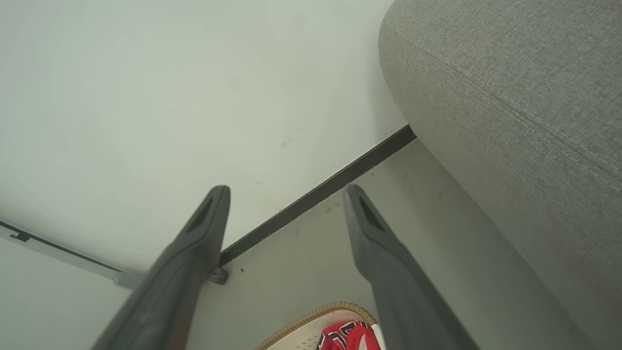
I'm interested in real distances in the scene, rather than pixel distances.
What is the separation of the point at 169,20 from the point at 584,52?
20.62 inches

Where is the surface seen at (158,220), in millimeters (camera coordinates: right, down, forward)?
(-398, 119, 744)

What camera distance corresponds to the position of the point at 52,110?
1.727 ft

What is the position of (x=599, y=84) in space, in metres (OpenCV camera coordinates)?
(0.178, -0.056, 0.177)

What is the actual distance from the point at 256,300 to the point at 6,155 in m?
0.65

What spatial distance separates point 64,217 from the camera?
27.19 inches

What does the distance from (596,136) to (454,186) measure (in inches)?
16.48

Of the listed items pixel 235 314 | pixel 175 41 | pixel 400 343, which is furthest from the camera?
pixel 235 314

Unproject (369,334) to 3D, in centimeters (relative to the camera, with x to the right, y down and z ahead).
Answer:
(8.2, 21.8, 38.7)

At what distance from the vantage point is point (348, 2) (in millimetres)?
490

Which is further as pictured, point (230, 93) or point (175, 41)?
point (230, 93)

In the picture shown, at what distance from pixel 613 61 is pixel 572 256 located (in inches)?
5.21

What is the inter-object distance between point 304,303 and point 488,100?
560 mm

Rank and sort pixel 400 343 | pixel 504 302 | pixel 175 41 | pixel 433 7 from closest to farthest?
1. pixel 400 343
2. pixel 433 7
3. pixel 504 302
4. pixel 175 41

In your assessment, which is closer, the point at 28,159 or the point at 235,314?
the point at 28,159

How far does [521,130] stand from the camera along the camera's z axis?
0.710 feet

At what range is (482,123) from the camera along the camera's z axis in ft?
0.83

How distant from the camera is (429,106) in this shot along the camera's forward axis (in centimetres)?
34.6

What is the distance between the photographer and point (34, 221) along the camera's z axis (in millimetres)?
685

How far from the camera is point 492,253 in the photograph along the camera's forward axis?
0.47 meters

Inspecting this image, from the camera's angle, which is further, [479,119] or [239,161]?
[239,161]

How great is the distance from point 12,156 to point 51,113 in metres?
0.16

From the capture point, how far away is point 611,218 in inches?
6.43
